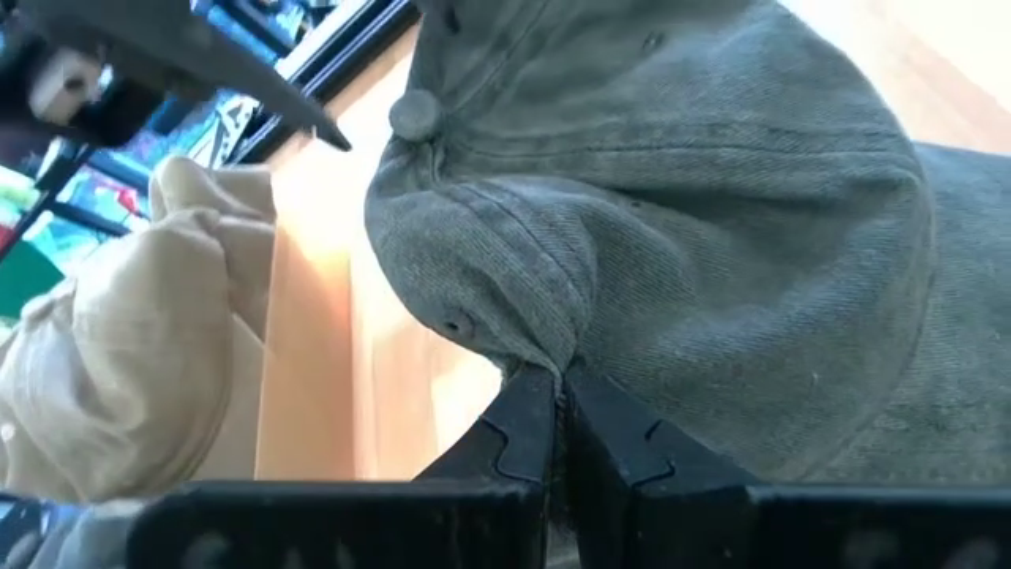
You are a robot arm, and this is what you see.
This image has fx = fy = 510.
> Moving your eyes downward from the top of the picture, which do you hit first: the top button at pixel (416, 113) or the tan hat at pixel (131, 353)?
The top button.
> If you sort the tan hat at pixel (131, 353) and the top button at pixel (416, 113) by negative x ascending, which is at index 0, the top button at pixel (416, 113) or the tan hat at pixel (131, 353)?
The top button.
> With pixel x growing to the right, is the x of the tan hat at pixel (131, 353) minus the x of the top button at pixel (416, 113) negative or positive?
Negative.
